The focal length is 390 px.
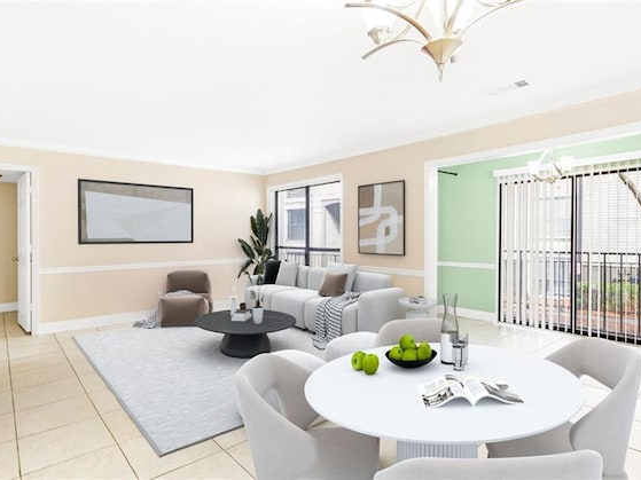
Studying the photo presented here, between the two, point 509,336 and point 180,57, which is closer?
point 180,57

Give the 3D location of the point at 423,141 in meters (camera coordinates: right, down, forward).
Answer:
(1.28, -1.23, 4.93)

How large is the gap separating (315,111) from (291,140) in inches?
47.1

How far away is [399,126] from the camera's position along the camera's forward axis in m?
4.61

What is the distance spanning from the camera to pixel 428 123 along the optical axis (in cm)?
447

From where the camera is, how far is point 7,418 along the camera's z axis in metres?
2.73

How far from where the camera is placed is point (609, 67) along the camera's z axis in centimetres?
305

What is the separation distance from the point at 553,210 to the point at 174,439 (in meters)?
5.22

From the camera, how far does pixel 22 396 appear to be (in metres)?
3.09

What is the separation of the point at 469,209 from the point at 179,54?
4.82 metres

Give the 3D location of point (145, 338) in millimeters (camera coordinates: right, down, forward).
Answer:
(-2184, 1226, 4762)

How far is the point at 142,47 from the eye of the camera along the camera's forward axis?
257cm

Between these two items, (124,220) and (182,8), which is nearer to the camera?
(182,8)

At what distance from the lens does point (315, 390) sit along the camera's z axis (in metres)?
1.55

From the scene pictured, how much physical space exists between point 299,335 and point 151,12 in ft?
12.7

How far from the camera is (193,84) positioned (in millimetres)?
3208

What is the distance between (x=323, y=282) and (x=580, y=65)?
142 inches

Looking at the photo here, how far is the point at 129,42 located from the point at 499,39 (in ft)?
7.93

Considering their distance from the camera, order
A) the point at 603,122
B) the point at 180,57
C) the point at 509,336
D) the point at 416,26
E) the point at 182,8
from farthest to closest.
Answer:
1. the point at 509,336
2. the point at 603,122
3. the point at 180,57
4. the point at 182,8
5. the point at 416,26

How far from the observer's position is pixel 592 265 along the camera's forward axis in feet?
16.4

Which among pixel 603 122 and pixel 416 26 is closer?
pixel 416 26

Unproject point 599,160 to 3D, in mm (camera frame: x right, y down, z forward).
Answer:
(3368, -958, 4868)

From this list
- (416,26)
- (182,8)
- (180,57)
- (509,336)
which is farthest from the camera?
(509,336)
